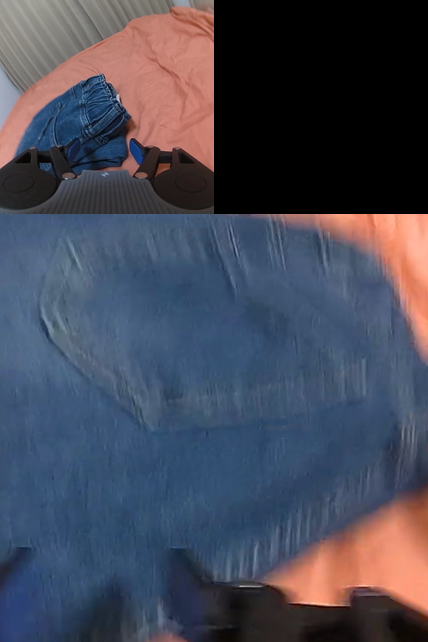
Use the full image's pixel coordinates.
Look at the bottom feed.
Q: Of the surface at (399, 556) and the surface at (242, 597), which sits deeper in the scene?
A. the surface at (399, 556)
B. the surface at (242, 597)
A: A
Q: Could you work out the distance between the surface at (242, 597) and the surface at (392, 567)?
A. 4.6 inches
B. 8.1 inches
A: B
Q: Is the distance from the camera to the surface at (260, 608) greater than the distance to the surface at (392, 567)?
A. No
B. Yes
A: A
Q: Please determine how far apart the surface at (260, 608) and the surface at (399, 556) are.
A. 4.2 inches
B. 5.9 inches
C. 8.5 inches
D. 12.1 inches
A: C
